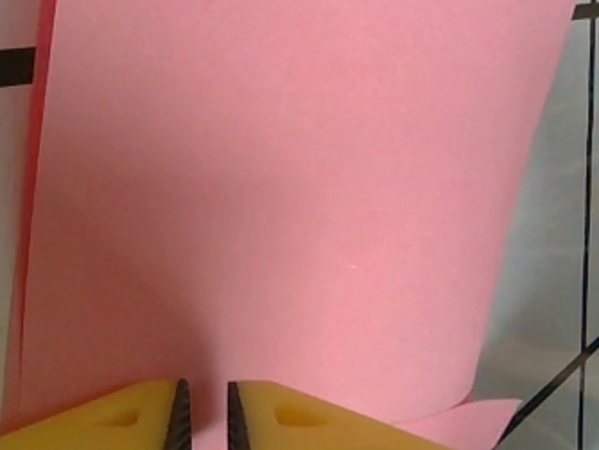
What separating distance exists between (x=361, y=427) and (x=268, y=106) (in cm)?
4.6

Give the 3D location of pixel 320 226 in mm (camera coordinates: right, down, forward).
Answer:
(3, 0, 116)

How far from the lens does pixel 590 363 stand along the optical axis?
232 millimetres

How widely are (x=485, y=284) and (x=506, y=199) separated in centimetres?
1.9

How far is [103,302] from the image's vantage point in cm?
8.7

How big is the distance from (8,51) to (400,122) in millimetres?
74

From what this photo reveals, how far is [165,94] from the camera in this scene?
3.45 inches

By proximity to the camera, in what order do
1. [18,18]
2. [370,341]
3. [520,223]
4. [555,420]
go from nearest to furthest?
[18,18]
[370,341]
[520,223]
[555,420]

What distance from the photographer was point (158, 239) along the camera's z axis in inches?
3.60

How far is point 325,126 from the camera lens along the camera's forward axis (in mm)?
112

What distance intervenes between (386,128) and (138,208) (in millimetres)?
53

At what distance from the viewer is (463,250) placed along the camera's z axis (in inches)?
6.05

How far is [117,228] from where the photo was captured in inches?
3.39

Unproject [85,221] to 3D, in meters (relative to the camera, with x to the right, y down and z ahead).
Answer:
(-0.026, 0.000, 0.083)

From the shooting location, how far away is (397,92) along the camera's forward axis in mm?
125

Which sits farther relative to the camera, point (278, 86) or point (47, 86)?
point (278, 86)

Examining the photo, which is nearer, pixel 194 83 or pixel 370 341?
pixel 194 83

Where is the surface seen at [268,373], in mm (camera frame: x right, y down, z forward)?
(-5, 23, 113)

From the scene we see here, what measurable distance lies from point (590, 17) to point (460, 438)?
115 millimetres

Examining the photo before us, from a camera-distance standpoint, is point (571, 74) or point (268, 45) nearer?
point (268, 45)

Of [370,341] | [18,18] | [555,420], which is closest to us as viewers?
[18,18]

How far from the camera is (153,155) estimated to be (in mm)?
88
